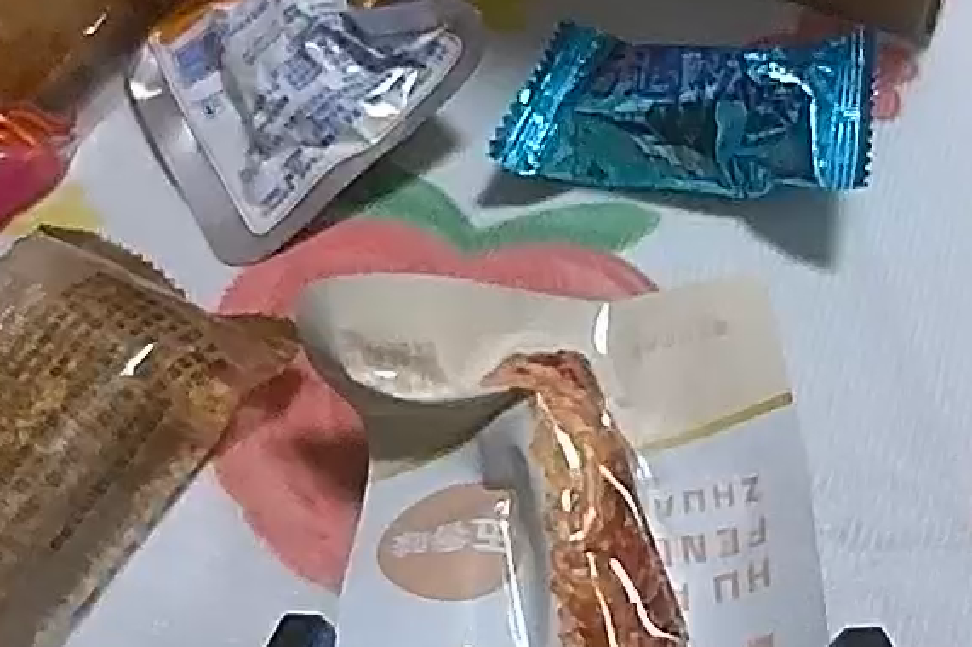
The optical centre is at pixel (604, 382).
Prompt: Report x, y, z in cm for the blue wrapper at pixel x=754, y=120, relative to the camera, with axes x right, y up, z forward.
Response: (2.9, 4.1, 17.0)

